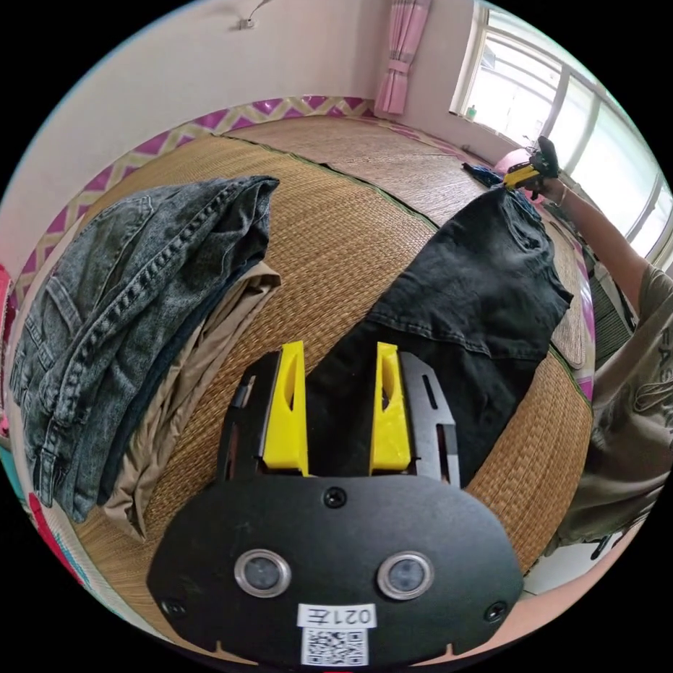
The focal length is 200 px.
closer to viewer point column 475, row 246 vs point column 298, row 280 - Point column 298, row 280
closer to viewer point column 393, row 334 vs point column 251, row 184 - Point column 251, row 184
closer to viewer point column 254, row 188 vs point column 399, row 325 - Point column 254, row 188
sensor-to-point column 180, row 293 distance - 13.3 centimetres
range point column 393, row 334 to point column 475, row 246 - 25.6 centimetres
